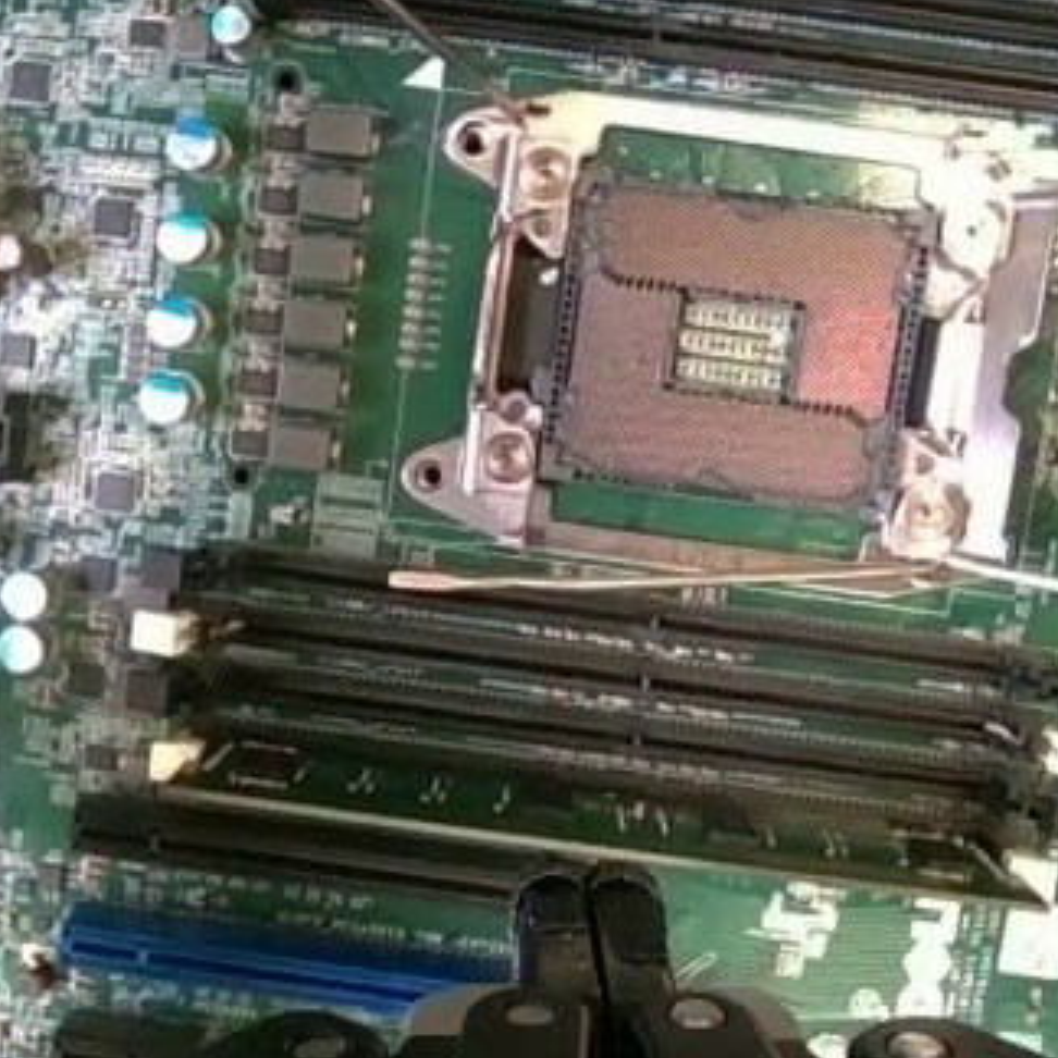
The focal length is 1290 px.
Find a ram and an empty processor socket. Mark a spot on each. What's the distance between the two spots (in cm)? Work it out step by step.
Ram: pixel (755, 831), depth: about 20.9 cm
Empty processor socket: pixel (729, 337), depth: about 21.4 cm
Difference in the image plane: about 8.1 cm
Depth difference = 21.4 - 20.9 = 0.5 cm
Straight-line distance = sqrt(difference in the image plane^2 + depth difference^2) = sqrt(8.1^2 + 0.5^2) = 8.1 cm
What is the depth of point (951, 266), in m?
0.209
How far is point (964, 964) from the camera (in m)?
0.224
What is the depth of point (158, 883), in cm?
22.9
